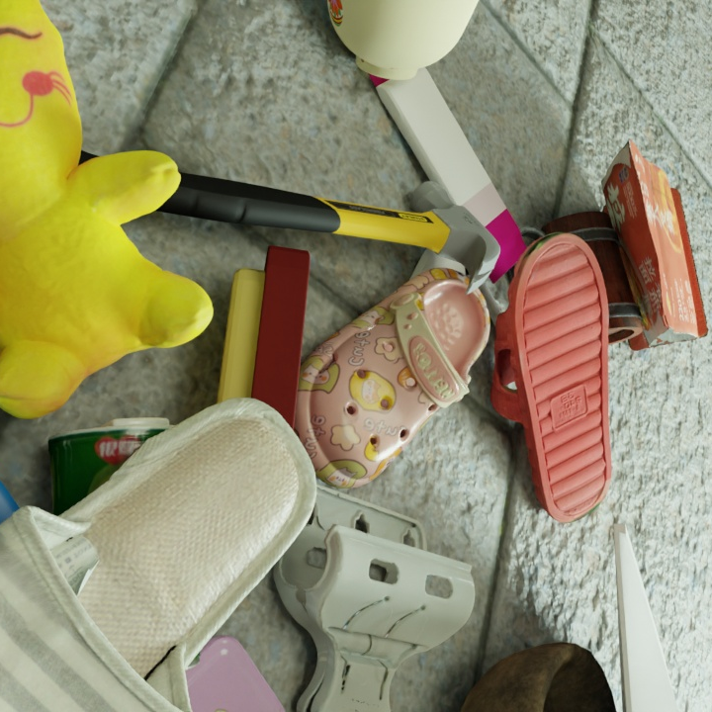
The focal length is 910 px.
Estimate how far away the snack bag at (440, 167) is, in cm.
75.4
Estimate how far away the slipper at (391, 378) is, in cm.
61.3
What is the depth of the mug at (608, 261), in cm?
82.5
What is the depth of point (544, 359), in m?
0.727
